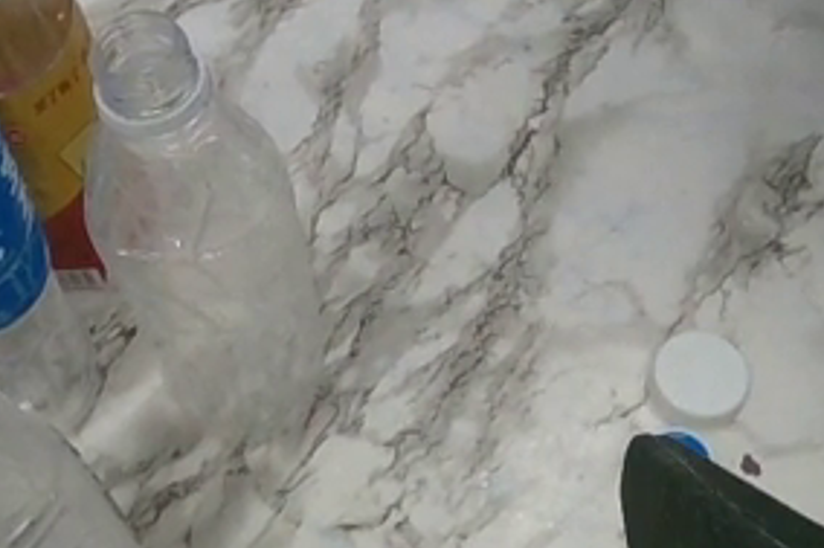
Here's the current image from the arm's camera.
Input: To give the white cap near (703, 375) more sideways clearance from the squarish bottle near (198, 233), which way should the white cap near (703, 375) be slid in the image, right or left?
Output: right
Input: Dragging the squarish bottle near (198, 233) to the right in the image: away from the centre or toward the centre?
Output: toward the centre
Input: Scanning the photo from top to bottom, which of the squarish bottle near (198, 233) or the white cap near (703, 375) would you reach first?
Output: the squarish bottle
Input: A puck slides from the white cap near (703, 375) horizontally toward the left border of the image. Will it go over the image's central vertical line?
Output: yes
